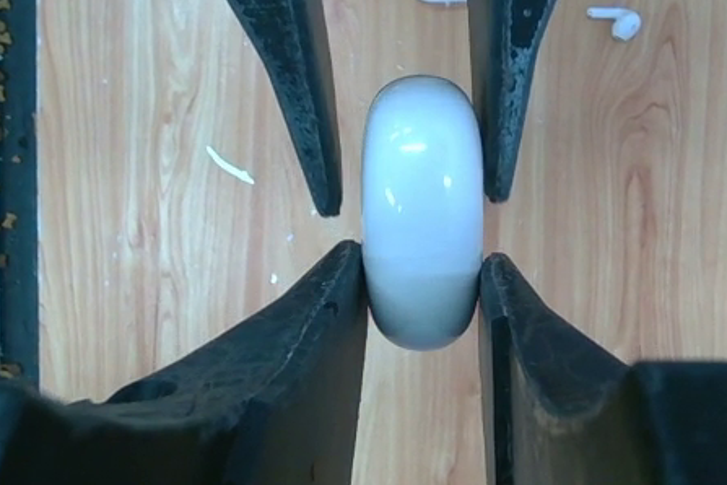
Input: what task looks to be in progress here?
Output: A glossy white rounded object is being held between dark gripper jaws, possibly for a handover to a second pair.
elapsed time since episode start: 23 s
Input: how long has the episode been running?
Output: 23 s
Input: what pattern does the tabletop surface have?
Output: light wood grain
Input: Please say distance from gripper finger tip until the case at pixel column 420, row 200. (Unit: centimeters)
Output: 3.0 cm
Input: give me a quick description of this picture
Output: Dark gripper jaws reach in from the bottom and top around a shiny white rounded object above a wooden surface, with a white earbud lying at the upper right.
